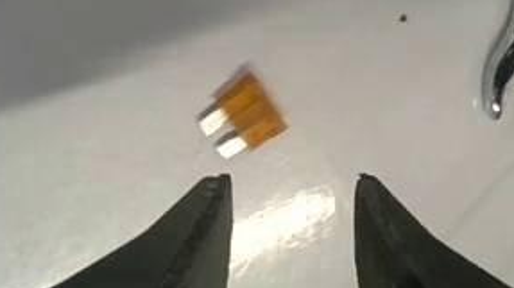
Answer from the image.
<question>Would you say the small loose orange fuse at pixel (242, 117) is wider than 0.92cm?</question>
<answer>Yes.</answer>
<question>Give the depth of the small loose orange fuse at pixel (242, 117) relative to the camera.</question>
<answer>About 19.2cm.</answer>
